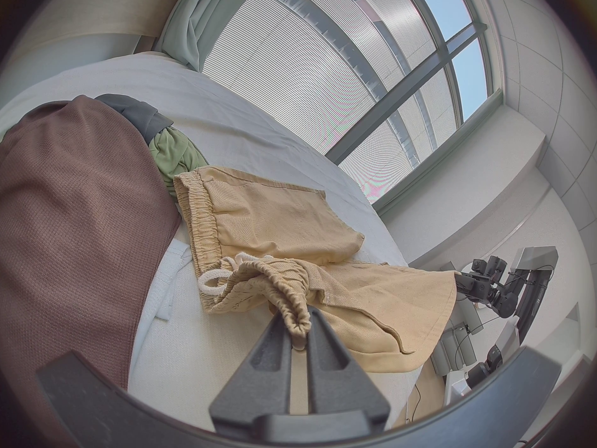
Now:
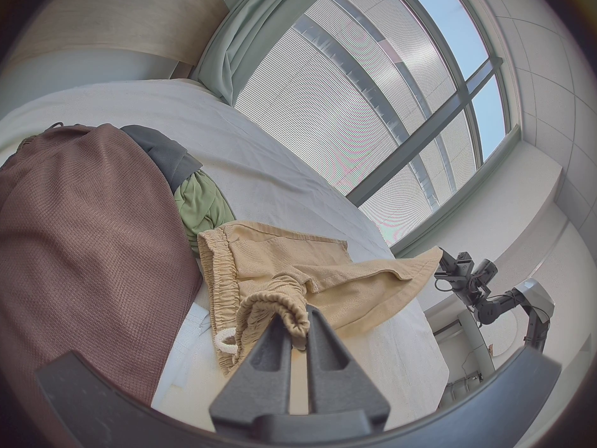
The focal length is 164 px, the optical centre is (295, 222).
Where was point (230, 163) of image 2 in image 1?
[201, 121]
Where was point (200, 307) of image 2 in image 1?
[181, 242]
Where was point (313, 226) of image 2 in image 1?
[289, 177]
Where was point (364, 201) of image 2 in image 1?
[343, 159]
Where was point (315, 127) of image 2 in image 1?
[289, 85]
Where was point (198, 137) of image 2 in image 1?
[167, 101]
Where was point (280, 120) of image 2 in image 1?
[251, 81]
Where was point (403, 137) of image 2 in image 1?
[382, 95]
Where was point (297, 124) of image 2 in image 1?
[269, 84]
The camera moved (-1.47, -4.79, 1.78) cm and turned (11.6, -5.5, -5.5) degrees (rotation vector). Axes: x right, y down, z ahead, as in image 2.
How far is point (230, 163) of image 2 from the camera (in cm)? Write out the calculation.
Same point in image 1: (201, 121)
Lens distortion: too large to triangulate
Depth by eye: about 36.3 cm
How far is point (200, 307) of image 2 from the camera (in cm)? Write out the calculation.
Same point in image 1: (181, 242)
Lens distortion: too large to triangulate
Depth by eye: about 15.0 cm
